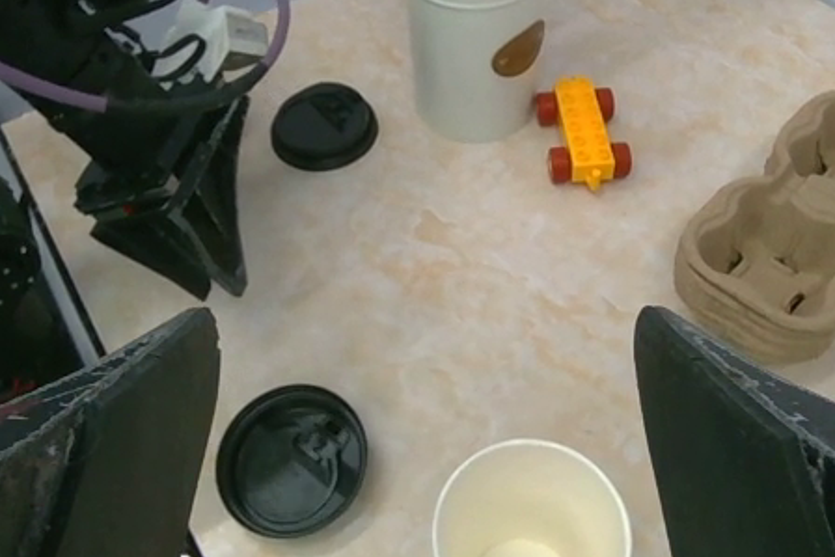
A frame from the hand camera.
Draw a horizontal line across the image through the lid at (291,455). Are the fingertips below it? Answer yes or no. No
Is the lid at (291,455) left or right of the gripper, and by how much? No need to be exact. Left: 92 mm
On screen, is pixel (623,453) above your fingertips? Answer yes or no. No
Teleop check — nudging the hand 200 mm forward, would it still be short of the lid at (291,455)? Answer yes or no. No
